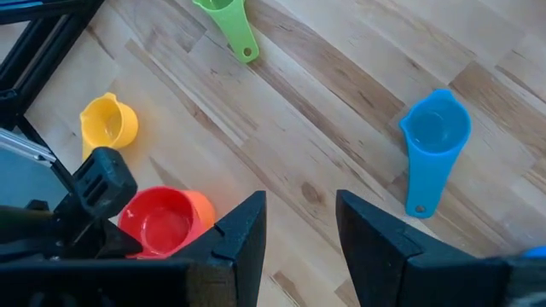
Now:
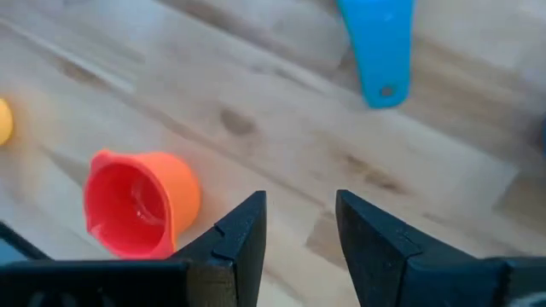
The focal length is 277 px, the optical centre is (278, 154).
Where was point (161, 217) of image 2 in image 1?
hidden
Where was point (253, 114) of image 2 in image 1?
[326, 192]
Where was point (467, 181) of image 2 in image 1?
hidden
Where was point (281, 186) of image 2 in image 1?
[330, 245]
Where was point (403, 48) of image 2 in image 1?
[438, 189]
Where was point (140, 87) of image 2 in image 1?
[248, 145]
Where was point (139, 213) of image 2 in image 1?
hidden
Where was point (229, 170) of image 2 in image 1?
[297, 223]
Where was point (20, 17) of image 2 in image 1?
[174, 68]
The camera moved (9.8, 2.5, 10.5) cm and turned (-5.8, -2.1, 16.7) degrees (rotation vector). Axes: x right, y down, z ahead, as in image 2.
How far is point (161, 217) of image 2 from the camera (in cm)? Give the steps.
Match in image 1: hidden, so can't triangulate
Depth by eye ≈ 25.8 cm
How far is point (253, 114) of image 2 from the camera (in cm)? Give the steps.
Match in image 1: (326, 192)
Lens distortion: small
With the camera's turn undone = (326, 192) rotated by (5.8, 2.1, -16.7) degrees = (341, 147)
Disparity in x = 341 - 253 = 88 px
Pixels from centre = 341 - 278 = 63 px
Depth = (focal length * move right - pixels from centre * move ahead) / disparity = (277 * 9.8 - 63 * 10.5) / 88 = (2714.6 - 661.5) / 88 = 2053.1 / 88 = 23.3 cm
